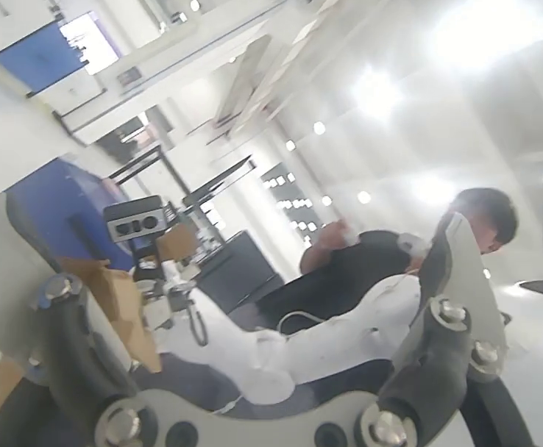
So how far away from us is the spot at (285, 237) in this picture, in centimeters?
About 700.0 centimeters.
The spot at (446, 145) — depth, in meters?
Looks like 5.326 meters.
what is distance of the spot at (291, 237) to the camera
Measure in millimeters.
Somewhere near 7054 millimeters.
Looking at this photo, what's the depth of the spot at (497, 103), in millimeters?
That's 4392 millimeters.
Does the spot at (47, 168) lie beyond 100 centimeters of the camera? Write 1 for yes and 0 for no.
0
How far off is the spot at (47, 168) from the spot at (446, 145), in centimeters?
About 565.4 centimeters, straight-line.
